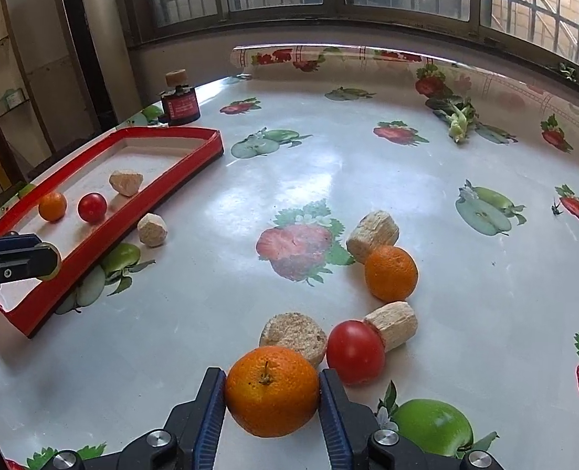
Judge whether the red tomato located at [356, 351] lies more than 0.067 m away from the camera.
Yes.

What's the camera depth reading for pixel [123, 72], in meters? Leave out the unit.
1.659

Estimate the camera's range to pixel [390, 400]. Report lengths in meters. Leave out the unit.
0.149

At what distance from the camera does the fruit located at [272, 394] appear, in meters? Leave out the unit.
0.094

Distance between pixel [376, 95] and the fruit located at [272, 394] please
Report lengths in meters. Leave out the unit.
0.578

Depth estimate for pixel [376, 95], please. Report lengths in meters. Leave out the unit.
0.548

